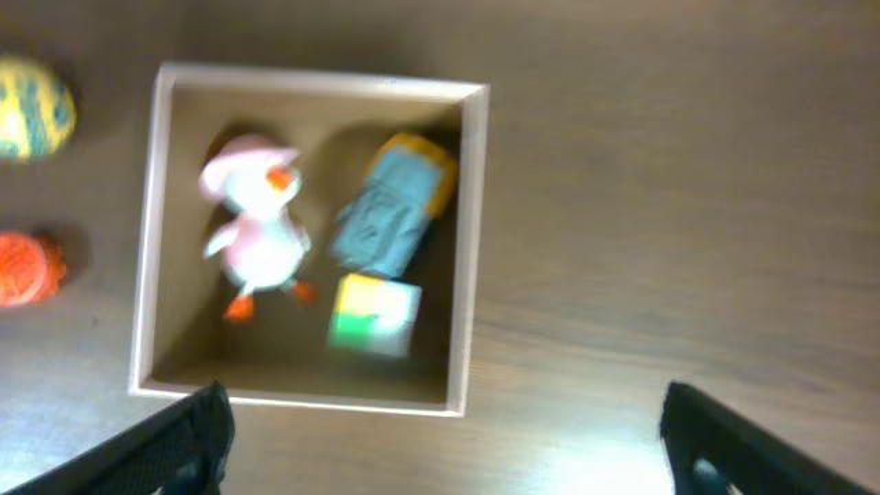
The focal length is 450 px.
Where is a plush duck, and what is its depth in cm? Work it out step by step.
Pixel: (249, 179)
Edges: (241, 137), (262, 288)
Size in pixels = √((262 - 241)² + (288 - 137)²) = 152 px
Actual size ≈ 10.9 cm
Distance = focal length × actual size / size in pixels = 450 × 10.9 / 152 = 32.3 cm
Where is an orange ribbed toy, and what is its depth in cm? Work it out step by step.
Pixel: (32, 266)
Edges: (33, 237), (33, 301)
Size in pixels = 301 - 237 = 64 px
Actual size ≈ 4.9 cm
Distance = focal length × actual size / size in pixels = 450 × 4.9 / 64 = 34.5 cm
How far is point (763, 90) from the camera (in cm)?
36.1
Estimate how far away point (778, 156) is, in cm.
35.8
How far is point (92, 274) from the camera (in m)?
0.355
